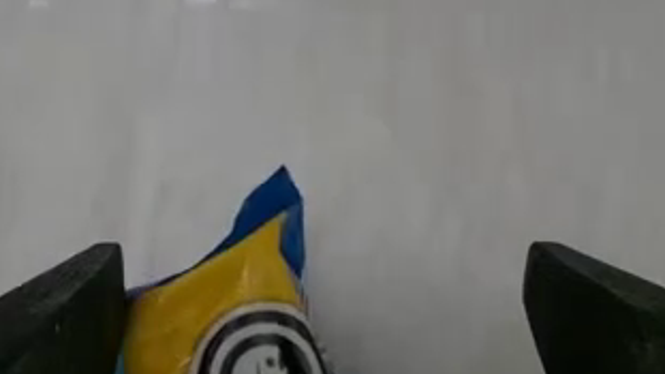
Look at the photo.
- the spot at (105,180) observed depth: 14 centimetres
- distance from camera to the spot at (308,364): 10 centimetres
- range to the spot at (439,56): 15 centimetres
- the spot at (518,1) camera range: 16 centimetres
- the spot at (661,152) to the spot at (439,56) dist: 5 centimetres
